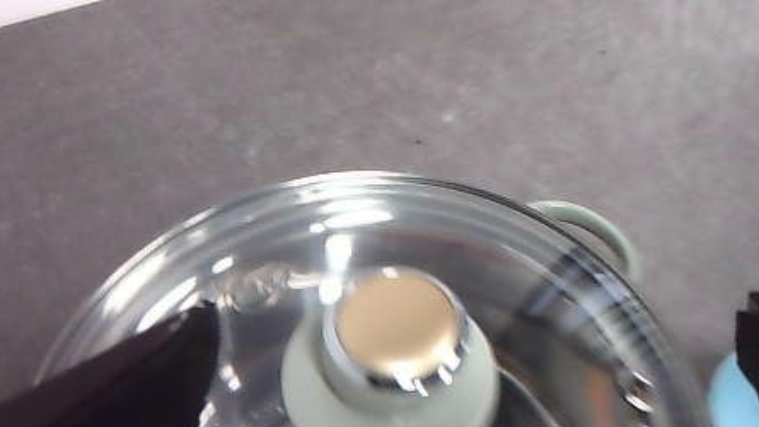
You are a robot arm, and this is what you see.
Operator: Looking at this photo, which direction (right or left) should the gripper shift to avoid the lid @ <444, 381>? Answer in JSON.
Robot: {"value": "right"}
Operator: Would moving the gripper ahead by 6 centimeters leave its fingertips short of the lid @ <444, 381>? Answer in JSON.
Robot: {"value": true}
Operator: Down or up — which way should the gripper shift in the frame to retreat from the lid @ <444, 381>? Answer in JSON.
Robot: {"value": "up"}
